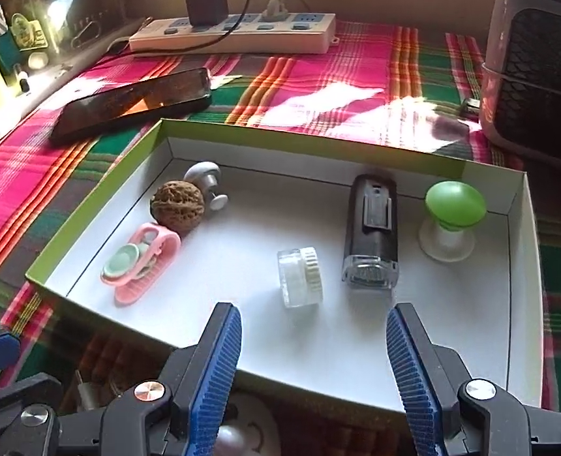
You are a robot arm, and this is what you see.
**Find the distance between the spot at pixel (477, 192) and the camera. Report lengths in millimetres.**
Close to 195 mm.

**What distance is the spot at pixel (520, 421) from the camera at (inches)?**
Maybe 2.5 in.

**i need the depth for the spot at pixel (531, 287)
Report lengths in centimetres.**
15.7 cm from the camera.

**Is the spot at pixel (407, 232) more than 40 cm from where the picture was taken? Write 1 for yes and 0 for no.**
0

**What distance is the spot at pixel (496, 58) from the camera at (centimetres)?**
It's 22.3 cm away.

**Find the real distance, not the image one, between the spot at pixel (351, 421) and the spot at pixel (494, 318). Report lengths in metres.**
About 0.090 m, straight-line.

